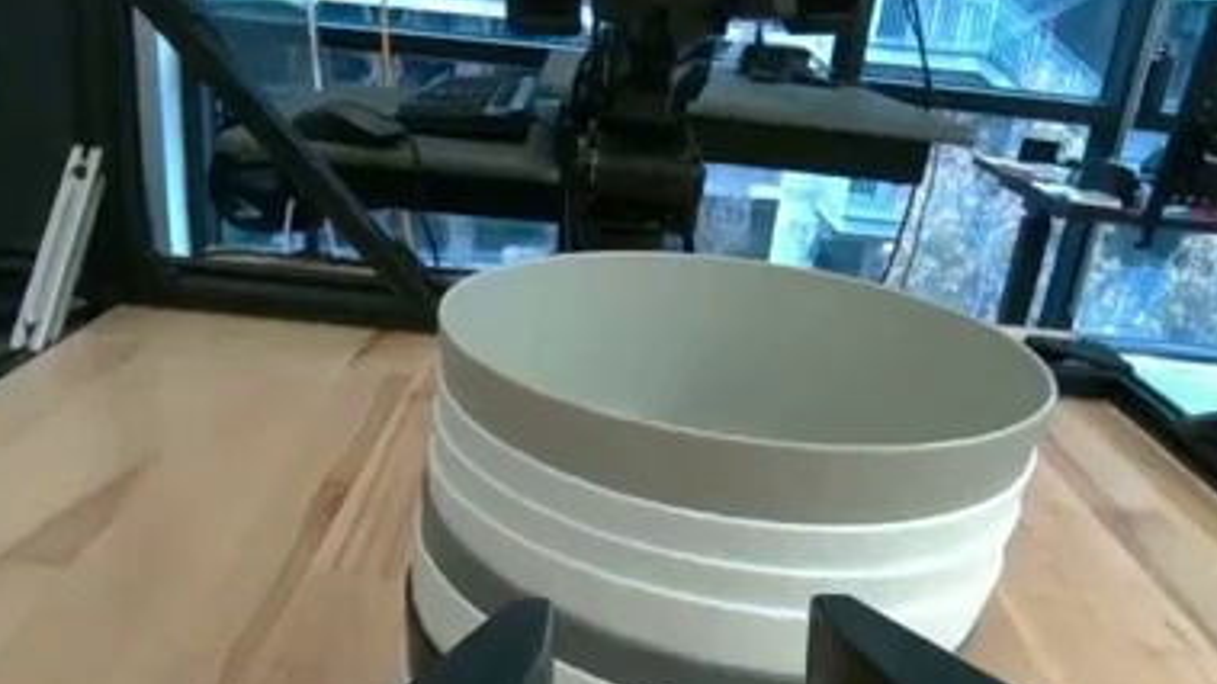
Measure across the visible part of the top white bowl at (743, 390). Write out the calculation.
Physical size ~ 13.6 cm
Edges: (440, 336), (1034, 440)
Apparent size = sqrt((1034 - 440)**2 + (440 - 336)**2) = 603 px
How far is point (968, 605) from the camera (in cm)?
24.0
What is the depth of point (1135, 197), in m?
2.325
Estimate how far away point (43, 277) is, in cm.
66.6
